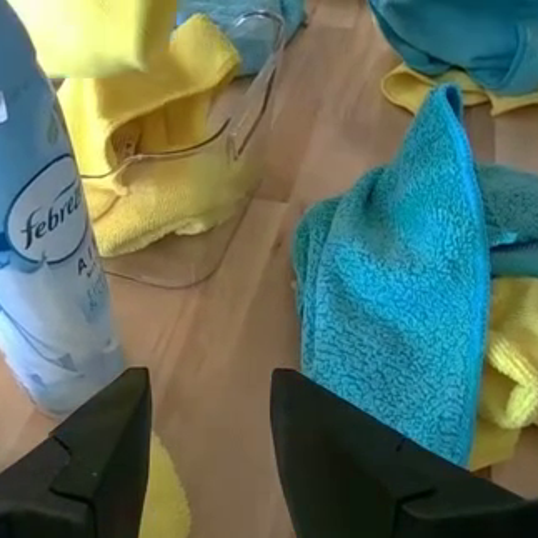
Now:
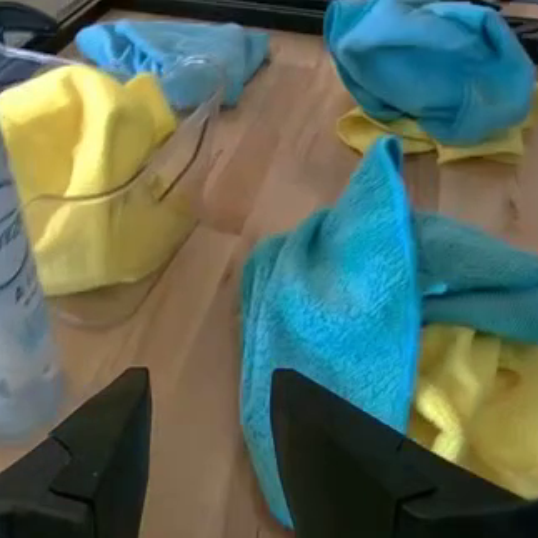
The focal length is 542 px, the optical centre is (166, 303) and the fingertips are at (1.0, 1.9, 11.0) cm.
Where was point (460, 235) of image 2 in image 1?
[525, 184]
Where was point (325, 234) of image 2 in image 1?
[381, 192]
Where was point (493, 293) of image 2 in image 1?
out of view
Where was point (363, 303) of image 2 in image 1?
[428, 259]
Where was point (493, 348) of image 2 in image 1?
out of view
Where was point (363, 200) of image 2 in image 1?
[421, 154]
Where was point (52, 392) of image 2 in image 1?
[113, 365]
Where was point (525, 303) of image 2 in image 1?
out of view
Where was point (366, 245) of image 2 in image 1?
[427, 199]
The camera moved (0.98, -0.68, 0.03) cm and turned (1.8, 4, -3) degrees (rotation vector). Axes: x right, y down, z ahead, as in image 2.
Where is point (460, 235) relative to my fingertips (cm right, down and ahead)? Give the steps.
In image 1: (525, 184)
Lens distortion: small, but the point shifts too little to triangulate reliably
Depth by eye ≈ 29.5 cm
Right of the camera ≈ 16.2 cm
Down from the camera ≈ -3.7 cm
Offset = (right, down, depth) - fingertips = (16.2, -3.7, 29.5) - (1.0, 1.9, 11.0) = (15.2, -5.6, 18.5) cm
Between the fingers? no
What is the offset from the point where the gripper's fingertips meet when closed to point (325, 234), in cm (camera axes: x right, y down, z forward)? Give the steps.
In image 1: (381, 192)
Lens distortion: small, but the point shifts too little to triangulate reliably
Depth by eye ≈ 29.8 cm
Right of the camera = (x - centre x) · depth / focal length = (325 - 166) · 29.8 / 542 = 8.7 cm
Down from the camera = (y - centre y) · depth / focal length = (234 - 303) · 29.8 / 542 = -3.8 cm
Offset = (right, down, depth) - fingertips = (8.7, -3.8, 29.8) - (1.0, 1.9, 11.0) = (7.7, -5.7, 18.8) cm
Between the fingers? no
